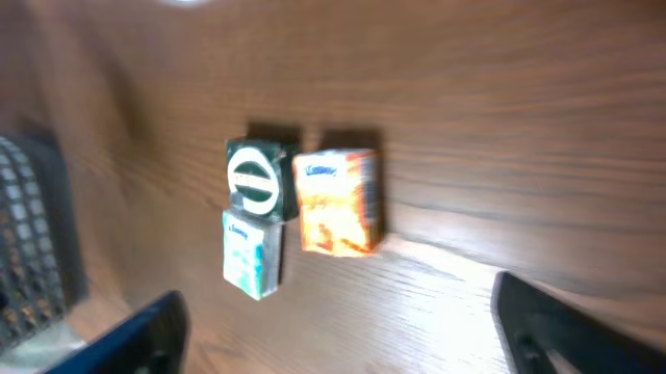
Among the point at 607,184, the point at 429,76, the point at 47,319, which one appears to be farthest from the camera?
the point at 47,319

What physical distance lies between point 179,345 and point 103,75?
1.517 ft

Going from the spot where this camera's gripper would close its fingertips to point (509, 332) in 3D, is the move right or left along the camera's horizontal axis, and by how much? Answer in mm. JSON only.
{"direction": "right", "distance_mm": 47}

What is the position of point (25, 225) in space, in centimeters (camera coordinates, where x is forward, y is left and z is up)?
(55.3, 50.4, -6.7)

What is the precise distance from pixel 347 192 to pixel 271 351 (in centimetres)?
23.8

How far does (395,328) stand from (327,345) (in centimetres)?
8.2

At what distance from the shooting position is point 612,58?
15.5 centimetres

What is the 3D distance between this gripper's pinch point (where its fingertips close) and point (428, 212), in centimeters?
14.6

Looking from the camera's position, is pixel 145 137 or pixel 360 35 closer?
pixel 360 35

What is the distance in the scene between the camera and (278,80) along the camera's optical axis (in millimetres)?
269

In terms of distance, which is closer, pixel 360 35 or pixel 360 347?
pixel 360 35

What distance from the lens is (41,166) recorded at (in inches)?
22.01

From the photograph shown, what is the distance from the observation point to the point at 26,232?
0.558 m

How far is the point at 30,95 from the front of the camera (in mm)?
598

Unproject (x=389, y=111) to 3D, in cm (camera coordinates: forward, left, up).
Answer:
(22.2, -3.9, 4.9)

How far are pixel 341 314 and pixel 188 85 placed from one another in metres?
0.263

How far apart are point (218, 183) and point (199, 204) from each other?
48 mm

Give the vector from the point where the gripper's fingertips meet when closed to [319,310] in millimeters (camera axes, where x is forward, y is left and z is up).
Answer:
(211, 9, -78)

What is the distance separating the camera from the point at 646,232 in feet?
0.533

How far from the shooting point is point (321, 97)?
0.820 feet

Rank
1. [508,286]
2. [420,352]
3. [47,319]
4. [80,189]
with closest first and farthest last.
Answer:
[508,286]
[420,352]
[80,189]
[47,319]

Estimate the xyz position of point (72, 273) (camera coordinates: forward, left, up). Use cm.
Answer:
(64.1, 49.4, -16.9)

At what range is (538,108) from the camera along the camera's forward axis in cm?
17.5

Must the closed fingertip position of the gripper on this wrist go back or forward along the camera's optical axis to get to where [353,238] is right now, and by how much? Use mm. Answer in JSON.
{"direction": "forward", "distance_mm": 135}

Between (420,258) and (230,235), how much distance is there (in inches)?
6.62

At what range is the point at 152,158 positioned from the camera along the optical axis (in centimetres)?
40.9
